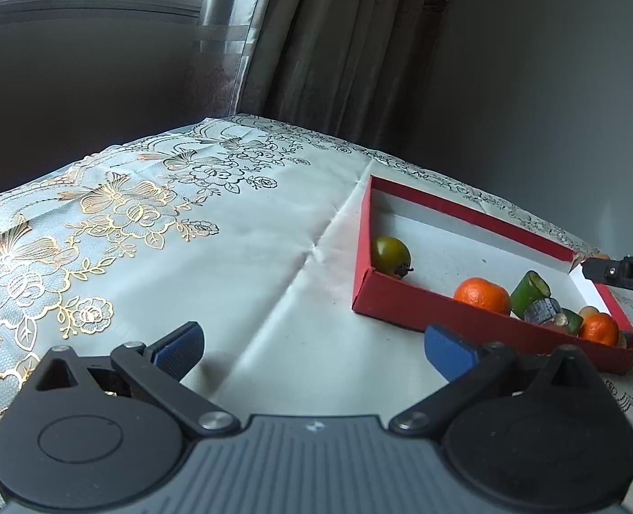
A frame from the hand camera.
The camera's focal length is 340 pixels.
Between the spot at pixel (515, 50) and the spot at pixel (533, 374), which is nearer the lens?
The spot at pixel (533, 374)

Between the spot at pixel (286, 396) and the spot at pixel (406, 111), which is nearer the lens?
The spot at pixel (286, 396)

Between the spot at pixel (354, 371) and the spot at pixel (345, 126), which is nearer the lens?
The spot at pixel (354, 371)

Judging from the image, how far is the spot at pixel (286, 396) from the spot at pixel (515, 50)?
133.9 centimeters

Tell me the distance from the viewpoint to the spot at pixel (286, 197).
33.2 centimeters

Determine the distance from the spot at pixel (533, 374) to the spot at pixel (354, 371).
10.4 centimeters

